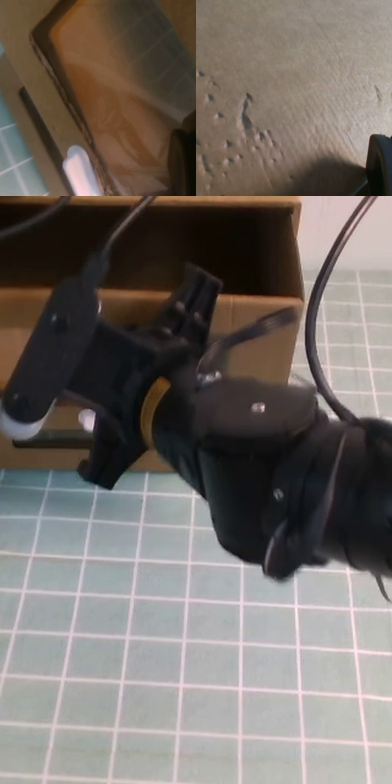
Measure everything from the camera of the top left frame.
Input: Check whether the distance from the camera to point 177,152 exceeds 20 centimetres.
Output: No.
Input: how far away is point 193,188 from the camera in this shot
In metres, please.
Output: 0.066 metres.
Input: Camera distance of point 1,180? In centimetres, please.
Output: 28.1 centimetres.
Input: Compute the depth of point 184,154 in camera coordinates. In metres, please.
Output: 0.089 metres.
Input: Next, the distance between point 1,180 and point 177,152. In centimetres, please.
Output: 24.6 centimetres.
